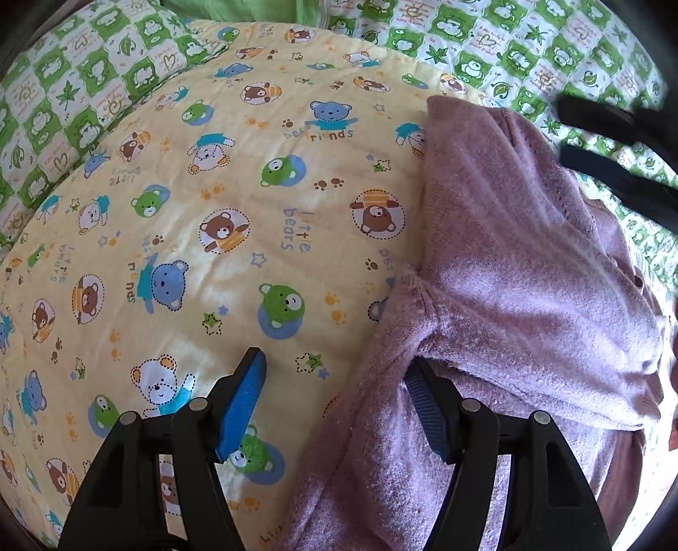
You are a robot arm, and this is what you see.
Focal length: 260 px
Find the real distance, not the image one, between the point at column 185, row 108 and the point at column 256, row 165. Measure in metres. 0.103
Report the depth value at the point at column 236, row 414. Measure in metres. 0.075
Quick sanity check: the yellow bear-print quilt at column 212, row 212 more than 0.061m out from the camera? yes
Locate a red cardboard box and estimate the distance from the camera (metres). no red cardboard box visible
